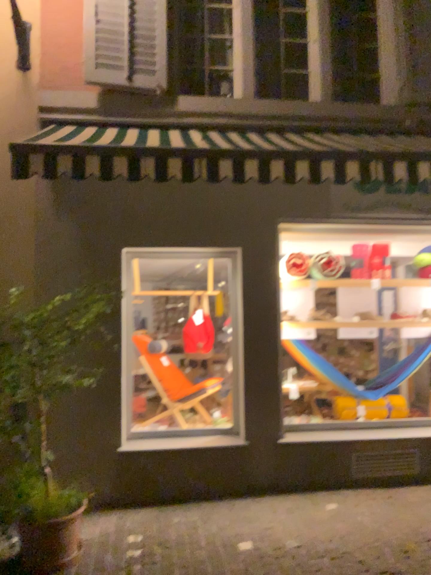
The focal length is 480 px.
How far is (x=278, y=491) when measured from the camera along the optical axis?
14.1 ft

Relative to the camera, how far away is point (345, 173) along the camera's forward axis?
10.6 ft

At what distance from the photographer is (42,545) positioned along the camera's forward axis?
3.26 metres

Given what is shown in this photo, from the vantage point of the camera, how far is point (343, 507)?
13.0 feet

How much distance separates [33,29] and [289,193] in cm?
262

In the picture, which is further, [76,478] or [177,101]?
[177,101]

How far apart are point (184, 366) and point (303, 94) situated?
292cm

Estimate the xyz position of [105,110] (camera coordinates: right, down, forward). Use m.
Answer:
(-0.99, -1.56, 4.39)

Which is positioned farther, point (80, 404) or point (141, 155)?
point (80, 404)

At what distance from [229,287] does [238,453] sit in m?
1.49

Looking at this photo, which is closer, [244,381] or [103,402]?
[103,402]

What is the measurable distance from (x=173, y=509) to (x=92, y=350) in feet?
4.82

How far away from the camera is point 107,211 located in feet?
14.2

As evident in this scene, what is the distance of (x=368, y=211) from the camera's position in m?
4.66

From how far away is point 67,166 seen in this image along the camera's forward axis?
9.96ft

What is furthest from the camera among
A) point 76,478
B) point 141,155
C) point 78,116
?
point 78,116

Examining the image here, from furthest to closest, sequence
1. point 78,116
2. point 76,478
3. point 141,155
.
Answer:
point 78,116
point 76,478
point 141,155

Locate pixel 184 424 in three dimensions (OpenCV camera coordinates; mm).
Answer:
(-288, 1353, 4566)

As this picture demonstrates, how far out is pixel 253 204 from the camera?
4473 millimetres

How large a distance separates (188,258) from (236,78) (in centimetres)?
175

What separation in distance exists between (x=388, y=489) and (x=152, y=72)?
4271 mm

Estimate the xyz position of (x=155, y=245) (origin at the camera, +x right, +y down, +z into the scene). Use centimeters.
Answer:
(-54, -33, 436)

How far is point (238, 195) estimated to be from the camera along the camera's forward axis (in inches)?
176
